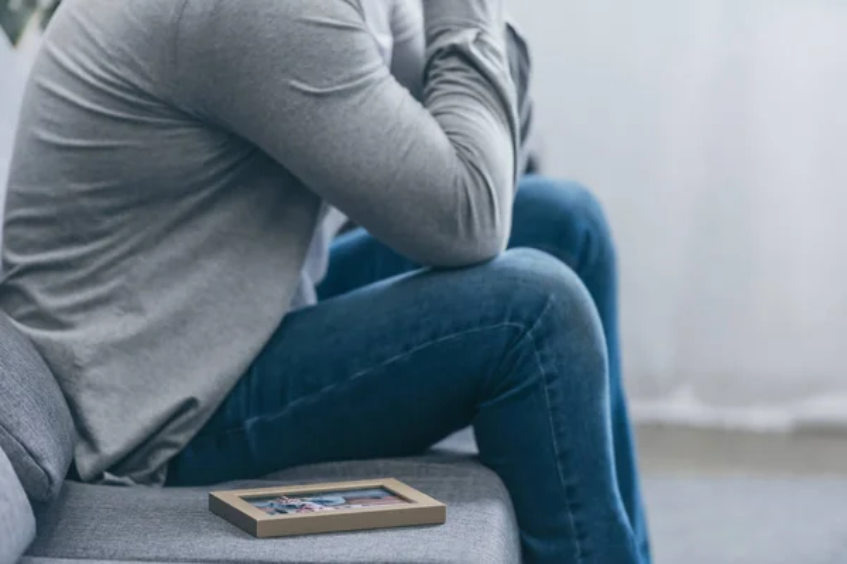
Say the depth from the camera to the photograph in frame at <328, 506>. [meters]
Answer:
1.83 m.
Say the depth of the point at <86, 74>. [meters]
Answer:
1.95 m.
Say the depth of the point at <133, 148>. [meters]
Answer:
1.96 m.
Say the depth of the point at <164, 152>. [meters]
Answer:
1.97 m.
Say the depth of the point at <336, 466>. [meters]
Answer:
2.05 m.
